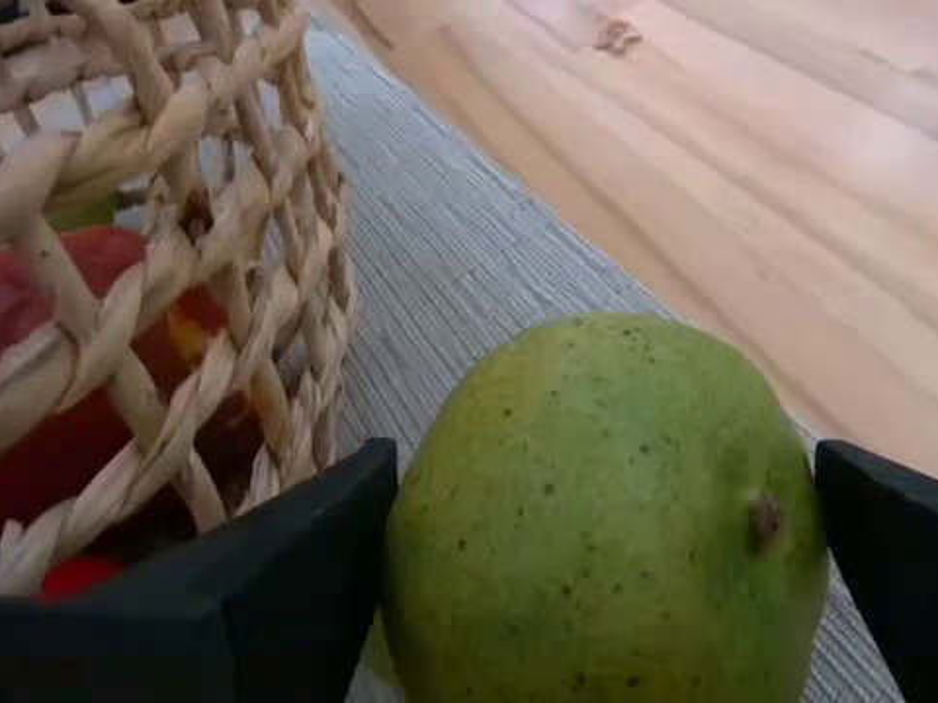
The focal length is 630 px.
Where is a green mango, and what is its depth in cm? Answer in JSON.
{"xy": [606, 567], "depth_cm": 7.3}
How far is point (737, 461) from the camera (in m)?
0.084
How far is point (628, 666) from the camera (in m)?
0.072
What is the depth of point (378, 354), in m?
0.183
